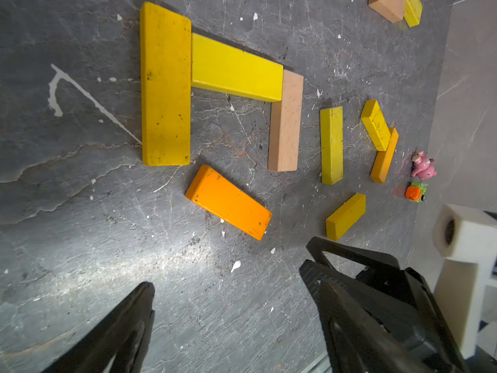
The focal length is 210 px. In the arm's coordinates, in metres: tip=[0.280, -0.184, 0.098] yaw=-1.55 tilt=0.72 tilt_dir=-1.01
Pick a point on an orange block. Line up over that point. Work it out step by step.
Orange block: at (228, 201)
Spot straight below the gripper: (172, 236)
Error right in the image ~ 0.043 m
Error up in the image ~ 0.022 m
Image right, in the arm's axes = (cos(yaw), sin(yaw)) = (cos(-1.55), sin(-1.55)) = (0.021, -1.000)
Image up, in the arm's axes = (-sin(yaw), cos(yaw)) = (1.000, 0.021)
Move = error right * image right + error up * image up = 0.043 * (0.021, -1.000) + 0.022 * (1.000, 0.021) = (0.023, -0.043) m
Goal = tip + move = (0.280, -0.184) + (0.023, -0.043) = (0.303, -0.227) m
Distance to move = sqrt(0.023**2 + (-0.043)**2) = 0.049 m
Lined up to begin with (within 0.02 m)? 0.049 >= 0.02, so no
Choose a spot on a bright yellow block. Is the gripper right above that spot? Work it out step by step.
Bright yellow block: at (235, 67)
Spot straight below the gripper: (172, 236)
Error right in the image ~ 0.047 m
Error up in the image ~ 0.120 m
Image right, in the arm's axes = (cos(yaw), sin(yaw)) = (cos(-1.55), sin(-1.55)) = (0.021, -1.000)
Image up, in the arm's axes = (-sin(yaw), cos(yaw)) = (1.000, 0.021)
Move = error right * image right + error up * image up = 0.047 * (0.021, -1.000) + 0.120 * (1.000, 0.021) = (0.121, -0.044) m
Goal = tip + move = (0.280, -0.184) + (0.121, -0.044) = (0.401, -0.228) m
Distance to move = sqrt(0.121**2 + (-0.044)**2) = 0.129 m
Lined up (within 0.02 m)? 0.129 >= 0.02, so no
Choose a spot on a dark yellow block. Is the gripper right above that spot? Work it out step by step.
Dark yellow block: at (165, 87)
Spot straight below the gripper: (172, 236)
Error right in the image ~ -0.007 m
Error up in the image ~ 0.098 m
Image right, in the arm's axes = (cos(yaw), sin(yaw)) = (cos(-1.55), sin(-1.55)) = (0.021, -1.000)
Image up, in the arm's axes = (-sin(yaw), cos(yaw)) = (1.000, 0.021)
Move = error right * image right + error up * image up = -0.007 * (0.021, -1.000) + 0.098 * (1.000, 0.021) = (0.098, 0.009) m
Goal = tip + move = (0.280, -0.184) + (0.098, 0.009) = (0.378, -0.175) m
Distance to move = sqrt(0.098**2 + 0.009**2) = 0.098 m
Lined up (within 0.02 m)? 0.098 >= 0.02, so no
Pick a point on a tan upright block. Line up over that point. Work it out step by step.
Tan upright block: at (284, 121)
Spot straight below the gripper: (172, 236)
Error right in the image ~ 0.105 m
Error up in the image ~ 0.088 m
Image right, in the arm's axes = (cos(yaw), sin(yaw)) = (cos(-1.55), sin(-1.55)) = (0.021, -1.000)
Image up, in the arm's axes = (-sin(yaw), cos(yaw)) = (1.000, 0.021)
Move = error right * image right + error up * image up = 0.105 * (0.021, -1.000) + 0.088 * (1.000, 0.021) = (0.090, -0.103) m
Goal = tip + move = (0.280, -0.184) + (0.090, -0.103) = (0.370, -0.287) m
Distance to move = sqrt(0.090**2 + (-0.103)**2) = 0.137 m
Lined up to begin with (within 0.02 m)? 0.137 >= 0.02, so no
